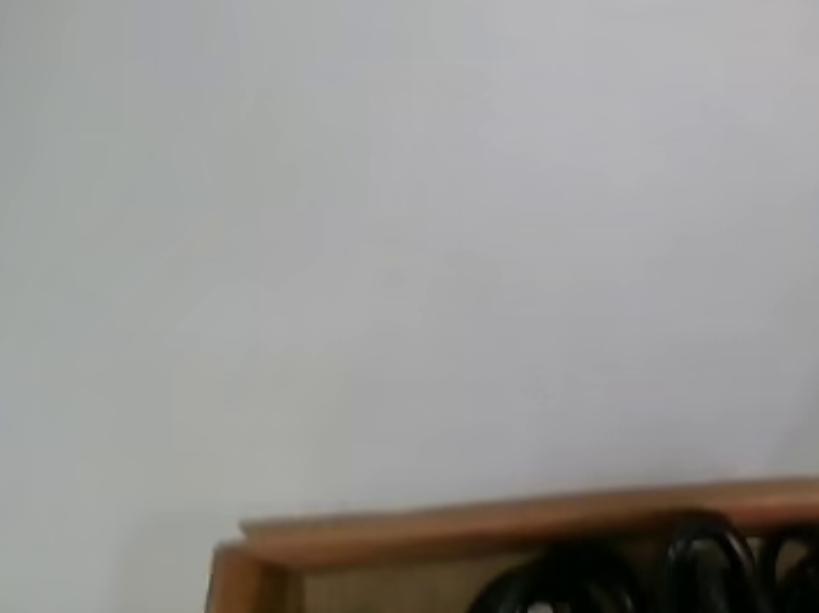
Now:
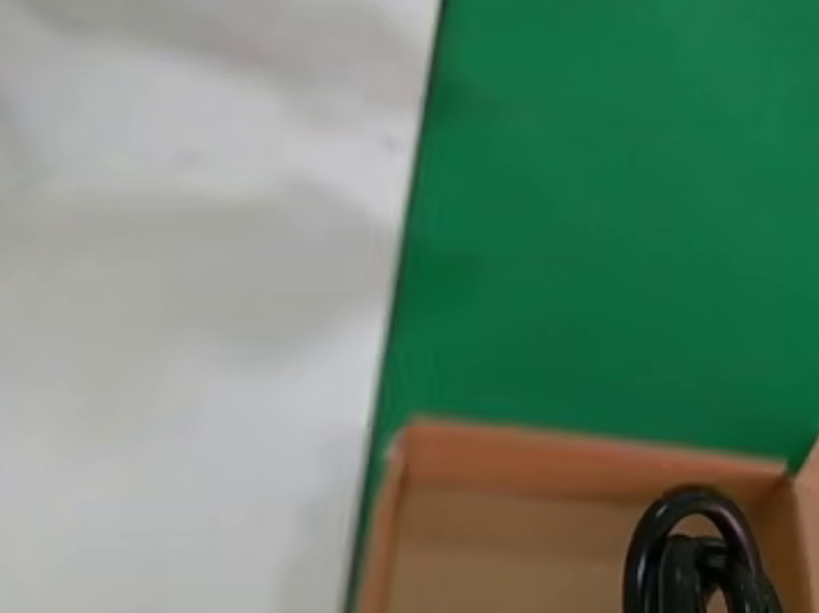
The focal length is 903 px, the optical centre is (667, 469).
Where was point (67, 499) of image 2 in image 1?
out of view
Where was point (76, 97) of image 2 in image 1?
out of view
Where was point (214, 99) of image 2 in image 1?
out of view
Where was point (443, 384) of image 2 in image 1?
out of view
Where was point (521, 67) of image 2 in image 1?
out of view
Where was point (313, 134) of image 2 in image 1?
out of view
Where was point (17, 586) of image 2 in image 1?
out of view
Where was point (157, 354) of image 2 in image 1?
out of view
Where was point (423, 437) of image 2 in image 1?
out of view
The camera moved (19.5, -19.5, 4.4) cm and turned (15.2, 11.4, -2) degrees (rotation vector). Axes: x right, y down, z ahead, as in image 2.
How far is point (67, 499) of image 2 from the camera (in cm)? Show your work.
Same point in image 1: out of view, so can't triangulate
Depth: about 36.4 cm
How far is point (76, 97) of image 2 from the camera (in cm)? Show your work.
Same point in image 1: out of view, so can't triangulate
Depth: about 45.0 cm
